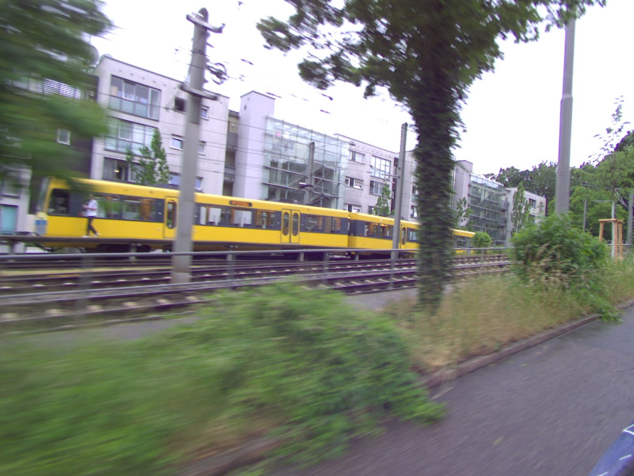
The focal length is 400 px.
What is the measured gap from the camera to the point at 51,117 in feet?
7.07

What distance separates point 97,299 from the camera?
7974 millimetres

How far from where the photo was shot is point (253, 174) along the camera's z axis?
33253 millimetres

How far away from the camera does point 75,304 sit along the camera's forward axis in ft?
25.2

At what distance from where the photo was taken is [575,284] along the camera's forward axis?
8.51 metres

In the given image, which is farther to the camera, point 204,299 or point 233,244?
point 233,244

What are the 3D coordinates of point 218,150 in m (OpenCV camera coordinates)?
(-7.94, -6.76, 31.89)

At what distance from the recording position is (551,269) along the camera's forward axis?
7.85 metres

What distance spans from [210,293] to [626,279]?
10252mm

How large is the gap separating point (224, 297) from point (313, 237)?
56.8ft

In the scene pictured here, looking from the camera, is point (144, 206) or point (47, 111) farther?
point (144, 206)

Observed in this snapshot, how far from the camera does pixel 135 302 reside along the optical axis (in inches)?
328

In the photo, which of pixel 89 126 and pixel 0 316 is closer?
pixel 89 126

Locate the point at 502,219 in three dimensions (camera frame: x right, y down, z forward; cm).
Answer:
(2864, -272, 6148)

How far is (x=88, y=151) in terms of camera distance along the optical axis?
27033 millimetres

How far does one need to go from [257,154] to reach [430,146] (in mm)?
28981

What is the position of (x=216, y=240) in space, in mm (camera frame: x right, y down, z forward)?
(-5386, 116, 21233)

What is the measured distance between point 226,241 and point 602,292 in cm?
1643

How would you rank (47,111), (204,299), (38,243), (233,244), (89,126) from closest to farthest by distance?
(47,111) → (89,126) → (204,299) → (38,243) → (233,244)

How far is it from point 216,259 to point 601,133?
1695 cm

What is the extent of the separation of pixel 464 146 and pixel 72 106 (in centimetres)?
548

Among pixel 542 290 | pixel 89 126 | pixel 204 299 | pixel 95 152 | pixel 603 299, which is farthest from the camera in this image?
pixel 95 152

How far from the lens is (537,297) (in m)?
6.88
